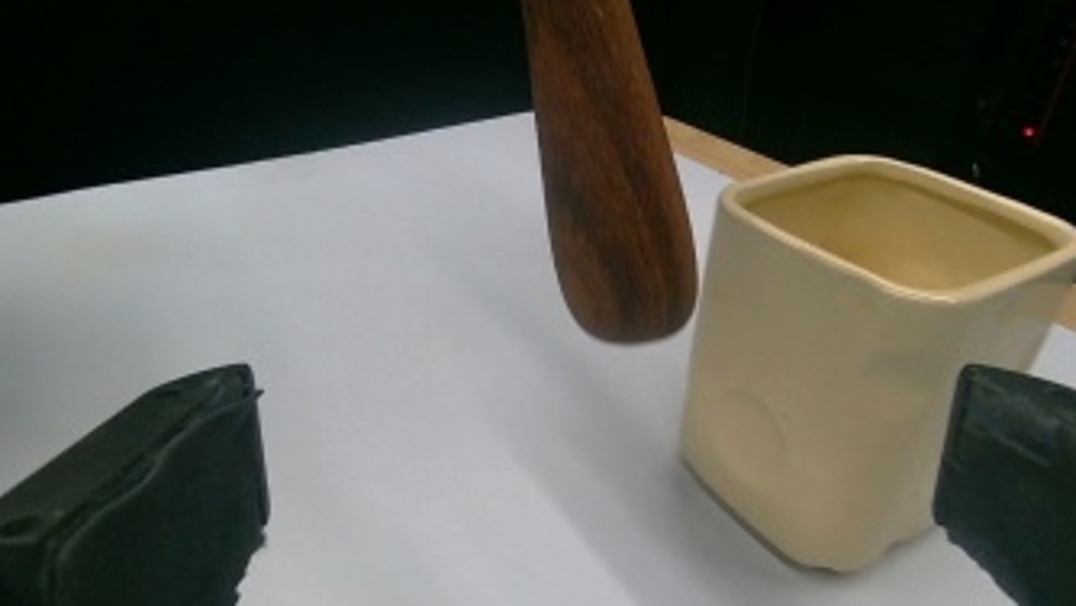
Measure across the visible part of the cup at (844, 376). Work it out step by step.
Physical span: about 13.6 cm
Edges: (777, 552), (925, 167)
Apparent span = sqrt((925 - 777)^2 + (552 - 167)^2) = 412 px
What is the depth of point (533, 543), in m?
0.241
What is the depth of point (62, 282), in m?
0.381
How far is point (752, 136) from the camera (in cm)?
141.5
